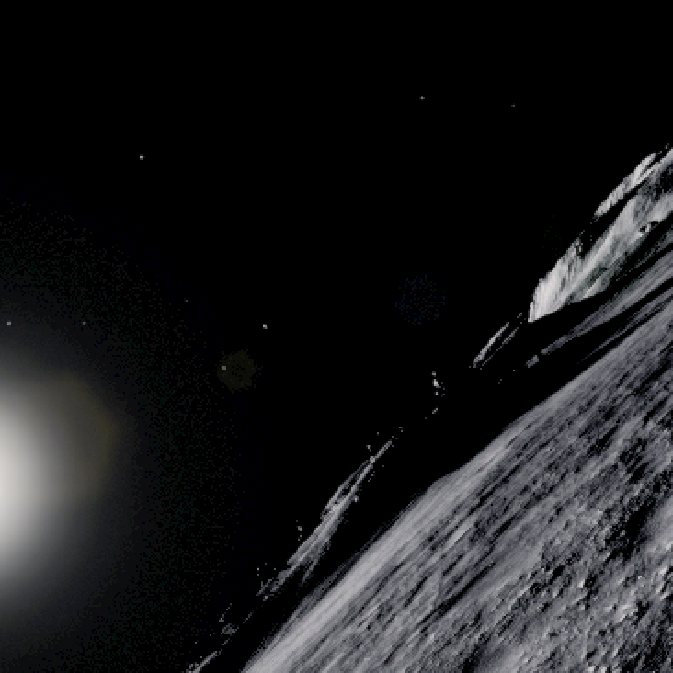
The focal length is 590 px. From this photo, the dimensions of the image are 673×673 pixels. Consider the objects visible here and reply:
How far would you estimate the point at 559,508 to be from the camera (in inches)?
324

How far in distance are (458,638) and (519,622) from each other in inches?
45.4

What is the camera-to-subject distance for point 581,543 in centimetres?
646

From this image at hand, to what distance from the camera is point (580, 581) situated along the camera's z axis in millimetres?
5618

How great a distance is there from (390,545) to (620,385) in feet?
30.9

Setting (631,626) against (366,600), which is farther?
(366,600)

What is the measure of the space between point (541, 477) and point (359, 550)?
14.6m

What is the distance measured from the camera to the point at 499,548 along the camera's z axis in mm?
8769

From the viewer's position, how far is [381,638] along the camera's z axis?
9540 mm

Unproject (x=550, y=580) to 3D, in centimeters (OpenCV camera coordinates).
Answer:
(223, 255, 620)

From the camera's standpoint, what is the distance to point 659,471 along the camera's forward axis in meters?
6.60

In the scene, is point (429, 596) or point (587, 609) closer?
point (587, 609)

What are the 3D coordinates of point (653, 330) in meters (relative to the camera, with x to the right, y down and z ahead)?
(8.41, -0.15, 15.96)

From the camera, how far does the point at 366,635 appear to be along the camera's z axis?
10726mm

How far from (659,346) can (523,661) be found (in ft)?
33.2

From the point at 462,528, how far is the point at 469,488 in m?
4.06

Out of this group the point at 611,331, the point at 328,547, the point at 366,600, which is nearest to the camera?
the point at 366,600

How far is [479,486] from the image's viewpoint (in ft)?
49.6

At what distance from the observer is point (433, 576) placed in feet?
34.6

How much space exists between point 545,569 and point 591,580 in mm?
1187

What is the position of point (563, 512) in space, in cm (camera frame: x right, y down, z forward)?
(302, 236, 796)

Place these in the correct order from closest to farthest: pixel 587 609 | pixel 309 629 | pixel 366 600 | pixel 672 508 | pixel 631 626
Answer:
1. pixel 631 626
2. pixel 587 609
3. pixel 672 508
4. pixel 366 600
5. pixel 309 629

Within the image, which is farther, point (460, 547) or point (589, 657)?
point (460, 547)
